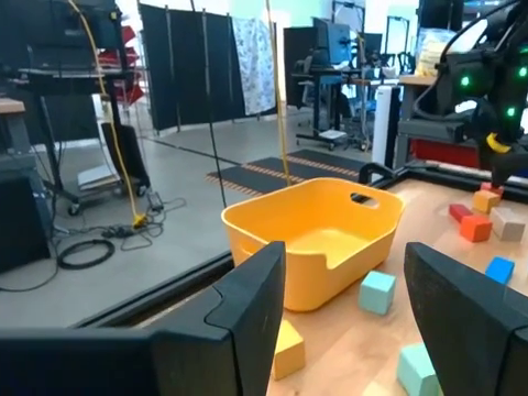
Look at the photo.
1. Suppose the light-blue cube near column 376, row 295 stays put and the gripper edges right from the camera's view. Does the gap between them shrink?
Yes
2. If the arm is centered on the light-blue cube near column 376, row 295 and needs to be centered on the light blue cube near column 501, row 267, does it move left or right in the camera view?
Right
